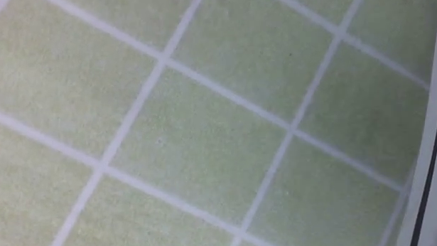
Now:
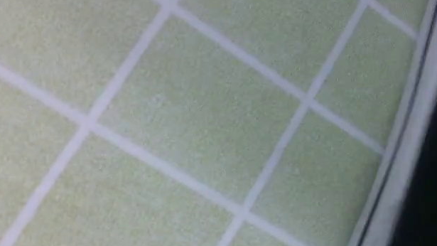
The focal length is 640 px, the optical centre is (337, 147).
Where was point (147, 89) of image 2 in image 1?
[149, 133]
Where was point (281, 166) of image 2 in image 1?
[272, 190]
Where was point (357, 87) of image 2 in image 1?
[337, 113]
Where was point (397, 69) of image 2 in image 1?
[373, 93]
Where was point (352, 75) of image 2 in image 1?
[331, 103]
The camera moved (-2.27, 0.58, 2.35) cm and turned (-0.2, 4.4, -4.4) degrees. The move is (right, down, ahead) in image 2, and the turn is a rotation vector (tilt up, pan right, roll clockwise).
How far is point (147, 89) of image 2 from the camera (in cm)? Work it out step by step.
In image 1: (149, 133)
Lens distortion: small
Corrected for the turn = (149, 133) rotated by (0.2, -4.4, 4.4) degrees = (96, 114)
Shift in x = 96 - 147 = -51 px
Pixels from centre = 96 - 337 = -241 px
Depth = (focal length * move right - pixels from centre * move ahead) / shift = (640 * (-2.27) - (-241) * 2.35) / (-51) = (-1452.8 - (-566.35)) / (-51) = -886.45 / (-51) = 17.4 cm
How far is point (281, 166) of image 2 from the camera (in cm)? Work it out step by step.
In image 1: (272, 190)
Lens distortion: small
Corrected for the turn = (272, 190) rotated by (0.2, -4.4, 4.4) degrees = (219, 181)
Shift in x = 219 - 281 = -62 px
Pixels from centre = 219 - 337 = -118 px
Depth = (focal length * move right - pixels from centre * move ahead) / shift = (640 * (-2.27) - (-118) * 2.35) / (-62) = (-1452.8 - (-277.3)) / (-62) = -1175.5 / (-62) = 19.0 cm
